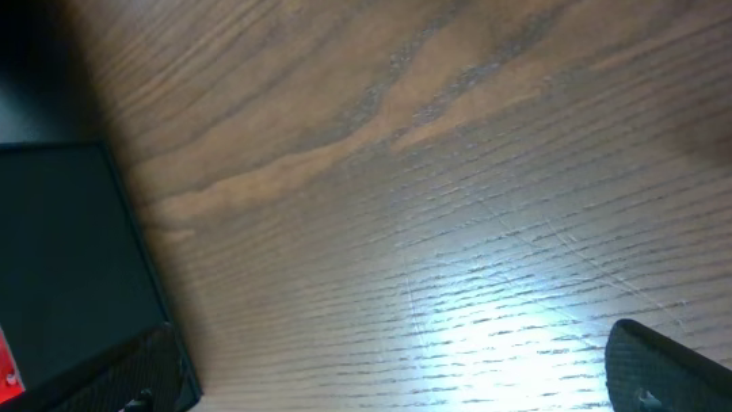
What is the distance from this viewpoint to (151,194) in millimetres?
271

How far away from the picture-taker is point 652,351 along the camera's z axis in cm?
7.4

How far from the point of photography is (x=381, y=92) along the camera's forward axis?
17.3 centimetres

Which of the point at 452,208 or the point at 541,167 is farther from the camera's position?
the point at 452,208

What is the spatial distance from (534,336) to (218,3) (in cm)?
20.1

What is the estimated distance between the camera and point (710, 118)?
0.119m

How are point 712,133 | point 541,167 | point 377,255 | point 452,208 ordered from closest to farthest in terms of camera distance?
1. point 712,133
2. point 541,167
3. point 452,208
4. point 377,255

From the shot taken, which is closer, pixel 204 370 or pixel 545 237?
pixel 545 237

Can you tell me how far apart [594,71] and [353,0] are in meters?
0.094

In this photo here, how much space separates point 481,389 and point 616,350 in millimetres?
104

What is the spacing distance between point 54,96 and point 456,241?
0.970 ft

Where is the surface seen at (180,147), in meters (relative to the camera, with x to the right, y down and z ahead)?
(-0.101, -0.033, 0.245)

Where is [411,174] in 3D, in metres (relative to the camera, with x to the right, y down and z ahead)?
(0.018, -0.013, 0.174)

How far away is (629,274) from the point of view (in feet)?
0.457

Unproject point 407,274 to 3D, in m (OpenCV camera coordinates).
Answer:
(0.018, 0.029, 0.185)

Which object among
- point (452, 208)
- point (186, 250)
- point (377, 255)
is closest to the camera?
point (452, 208)

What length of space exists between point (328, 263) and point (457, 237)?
67mm

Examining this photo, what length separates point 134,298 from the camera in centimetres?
27.2

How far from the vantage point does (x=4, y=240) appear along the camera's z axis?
23.0 cm

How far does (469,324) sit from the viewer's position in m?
0.175

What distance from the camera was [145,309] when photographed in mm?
275

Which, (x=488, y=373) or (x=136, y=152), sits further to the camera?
(x=136, y=152)

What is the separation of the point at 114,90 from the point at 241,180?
113mm
